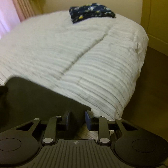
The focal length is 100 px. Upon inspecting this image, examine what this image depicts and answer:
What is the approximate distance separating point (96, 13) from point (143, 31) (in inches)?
12.18

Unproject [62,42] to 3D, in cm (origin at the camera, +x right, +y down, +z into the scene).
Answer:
(-9.2, -18.2, 38.6)

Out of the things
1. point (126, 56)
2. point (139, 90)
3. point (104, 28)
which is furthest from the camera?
point (139, 90)

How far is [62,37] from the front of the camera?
421mm

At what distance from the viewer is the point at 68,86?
241mm

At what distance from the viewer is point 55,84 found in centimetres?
25.4

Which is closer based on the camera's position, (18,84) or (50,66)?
(18,84)

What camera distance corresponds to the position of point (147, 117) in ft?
2.162

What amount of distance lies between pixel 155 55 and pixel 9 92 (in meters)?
1.653

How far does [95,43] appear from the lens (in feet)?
1.154

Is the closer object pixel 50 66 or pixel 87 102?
pixel 87 102

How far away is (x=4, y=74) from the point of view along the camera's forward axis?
343mm

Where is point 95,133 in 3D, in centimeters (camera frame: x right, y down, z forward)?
(2.0, 8.5, 14.9)

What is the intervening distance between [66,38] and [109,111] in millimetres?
375

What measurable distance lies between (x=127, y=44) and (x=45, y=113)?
35.0cm

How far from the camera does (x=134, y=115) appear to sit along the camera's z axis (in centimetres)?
68.8

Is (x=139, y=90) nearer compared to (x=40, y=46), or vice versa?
(x=40, y=46)

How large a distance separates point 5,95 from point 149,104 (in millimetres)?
986

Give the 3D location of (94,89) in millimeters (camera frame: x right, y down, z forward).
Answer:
(25, 13, 225)

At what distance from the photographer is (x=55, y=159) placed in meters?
0.037

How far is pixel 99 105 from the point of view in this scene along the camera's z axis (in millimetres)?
205

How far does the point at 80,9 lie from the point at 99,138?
722mm

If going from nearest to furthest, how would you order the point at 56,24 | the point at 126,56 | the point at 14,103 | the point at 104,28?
the point at 14,103 → the point at 126,56 → the point at 104,28 → the point at 56,24
